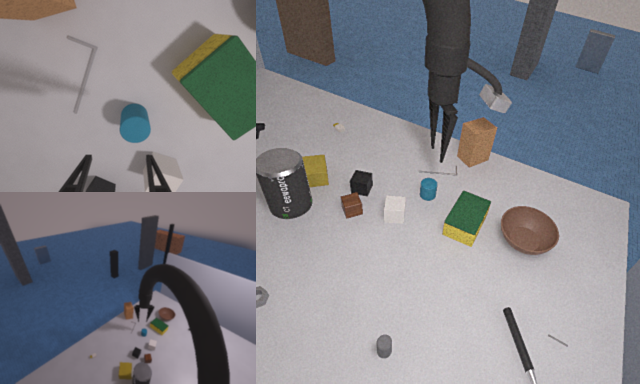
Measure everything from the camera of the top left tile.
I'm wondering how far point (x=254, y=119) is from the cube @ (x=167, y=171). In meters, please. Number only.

0.112

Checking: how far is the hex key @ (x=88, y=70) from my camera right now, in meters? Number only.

0.194

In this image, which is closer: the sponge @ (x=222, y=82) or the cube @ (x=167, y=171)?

sponge

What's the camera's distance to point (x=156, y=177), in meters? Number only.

0.210

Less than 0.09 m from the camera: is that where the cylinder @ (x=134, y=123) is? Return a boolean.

False

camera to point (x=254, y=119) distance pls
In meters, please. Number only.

0.174

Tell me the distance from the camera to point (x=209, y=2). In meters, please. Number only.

0.171

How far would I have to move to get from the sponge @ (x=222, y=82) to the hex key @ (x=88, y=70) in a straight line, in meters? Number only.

0.137

